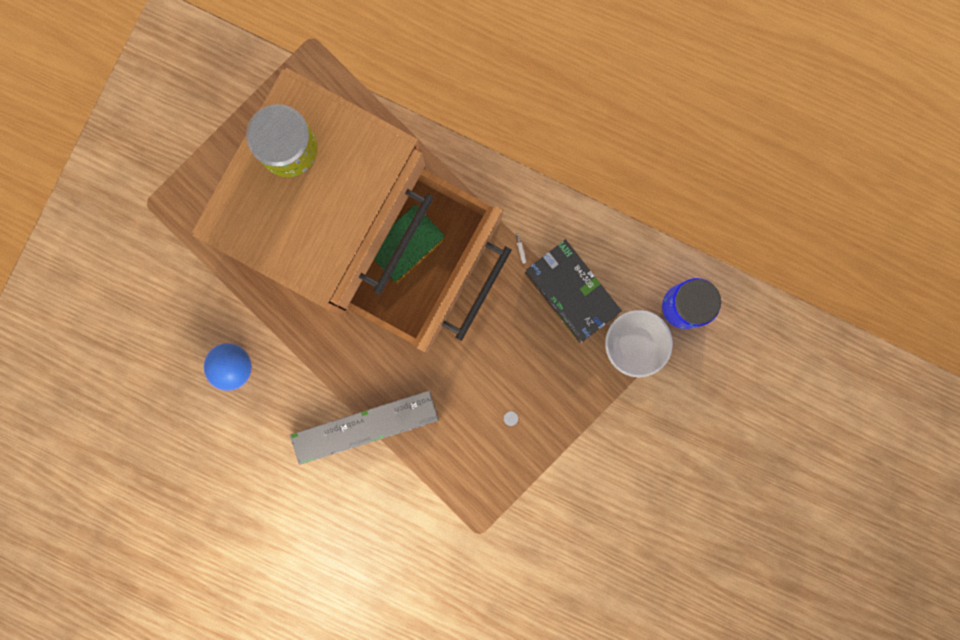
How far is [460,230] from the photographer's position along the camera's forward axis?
2.176m

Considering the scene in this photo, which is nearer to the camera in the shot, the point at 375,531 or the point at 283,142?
the point at 283,142

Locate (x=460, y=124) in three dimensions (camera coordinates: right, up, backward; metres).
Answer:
(-0.036, 0.363, -2.848)

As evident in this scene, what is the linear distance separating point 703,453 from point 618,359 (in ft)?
0.594

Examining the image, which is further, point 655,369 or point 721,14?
point 721,14

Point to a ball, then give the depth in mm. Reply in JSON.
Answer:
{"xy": [227, 366], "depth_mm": 2114}

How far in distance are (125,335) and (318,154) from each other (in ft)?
1.508

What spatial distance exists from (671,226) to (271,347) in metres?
0.952

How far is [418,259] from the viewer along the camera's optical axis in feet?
7.004

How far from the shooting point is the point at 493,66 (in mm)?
2852

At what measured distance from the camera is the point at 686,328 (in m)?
2.147

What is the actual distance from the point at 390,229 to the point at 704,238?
0.889 meters

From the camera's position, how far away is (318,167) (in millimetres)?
1922

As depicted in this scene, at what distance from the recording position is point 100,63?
2852mm

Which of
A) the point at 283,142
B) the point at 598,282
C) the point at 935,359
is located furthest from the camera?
the point at 935,359

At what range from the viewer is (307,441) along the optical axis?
2.138m

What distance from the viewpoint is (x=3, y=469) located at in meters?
2.175

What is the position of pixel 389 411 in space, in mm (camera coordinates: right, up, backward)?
(-126, -128, -2140)
